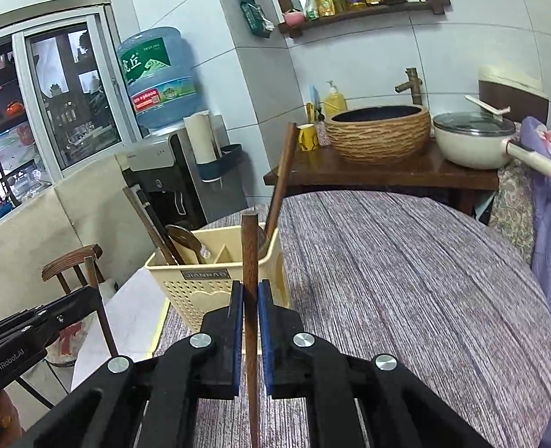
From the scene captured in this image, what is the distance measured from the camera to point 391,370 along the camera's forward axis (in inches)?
2.49

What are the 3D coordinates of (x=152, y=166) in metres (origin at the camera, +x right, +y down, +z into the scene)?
(-0.442, -0.208, 0.874)

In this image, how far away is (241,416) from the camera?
235mm

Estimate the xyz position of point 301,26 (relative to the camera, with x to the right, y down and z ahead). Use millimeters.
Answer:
(134, -831, 900)

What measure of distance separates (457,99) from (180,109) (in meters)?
1.09

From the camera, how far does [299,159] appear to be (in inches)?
40.03

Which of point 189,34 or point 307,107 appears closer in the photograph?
point 189,34

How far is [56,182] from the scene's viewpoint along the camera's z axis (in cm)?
73.6

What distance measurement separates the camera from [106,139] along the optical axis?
93.0cm

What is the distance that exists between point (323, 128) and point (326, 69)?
0.29 meters

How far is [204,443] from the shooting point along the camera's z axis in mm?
206

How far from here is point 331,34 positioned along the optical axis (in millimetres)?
927

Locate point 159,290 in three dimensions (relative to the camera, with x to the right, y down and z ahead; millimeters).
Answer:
(-218, 129, 465)

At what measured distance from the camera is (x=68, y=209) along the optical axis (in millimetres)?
772

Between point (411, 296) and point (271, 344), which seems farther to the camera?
point (411, 296)

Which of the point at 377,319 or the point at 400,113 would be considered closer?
the point at 377,319

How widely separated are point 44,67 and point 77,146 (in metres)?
0.40

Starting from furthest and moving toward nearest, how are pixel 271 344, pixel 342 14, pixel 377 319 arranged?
pixel 342 14 → pixel 377 319 → pixel 271 344

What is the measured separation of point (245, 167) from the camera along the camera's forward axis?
105.2 centimetres

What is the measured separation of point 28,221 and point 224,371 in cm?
101.8

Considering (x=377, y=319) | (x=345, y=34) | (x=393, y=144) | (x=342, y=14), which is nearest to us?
(x=377, y=319)

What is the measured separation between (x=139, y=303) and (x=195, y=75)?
2.904 ft
